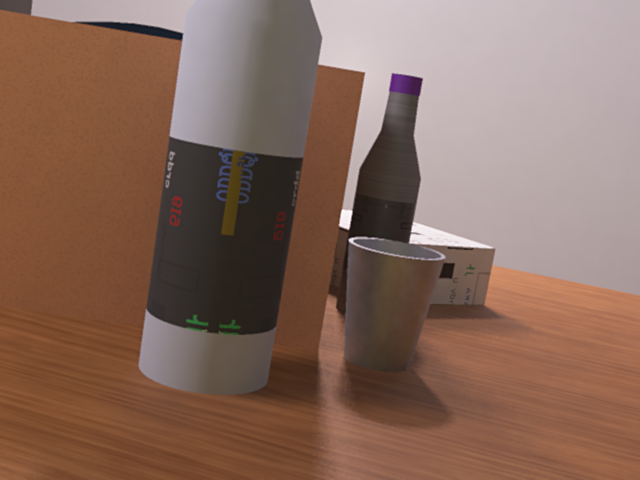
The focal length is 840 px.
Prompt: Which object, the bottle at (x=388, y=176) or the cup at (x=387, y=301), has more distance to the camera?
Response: The bottle.

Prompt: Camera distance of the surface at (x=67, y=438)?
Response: 434 millimeters.

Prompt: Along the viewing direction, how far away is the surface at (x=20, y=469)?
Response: 393 millimeters.

